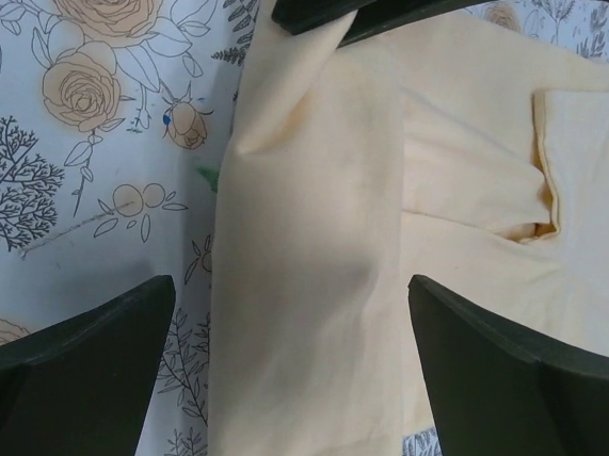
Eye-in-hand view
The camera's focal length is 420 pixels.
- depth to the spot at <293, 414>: 6 in
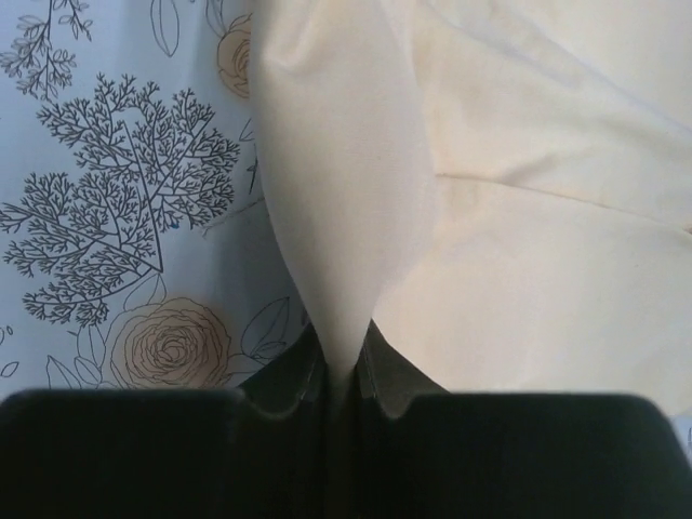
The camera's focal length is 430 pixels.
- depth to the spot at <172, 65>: 5 in
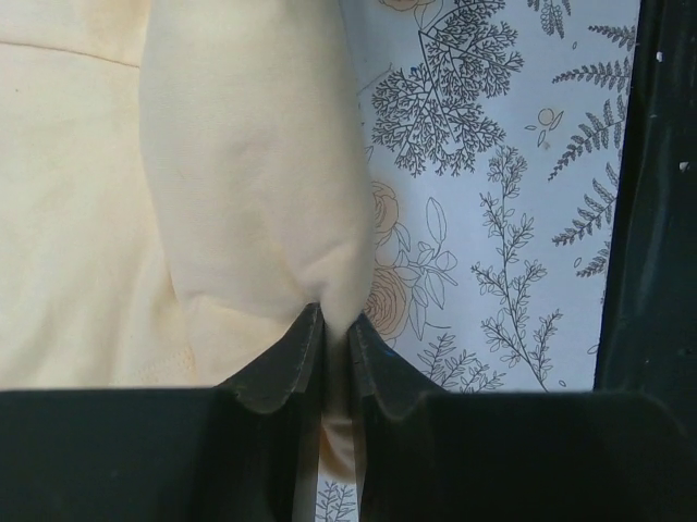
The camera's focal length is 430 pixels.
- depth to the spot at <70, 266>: 7 in
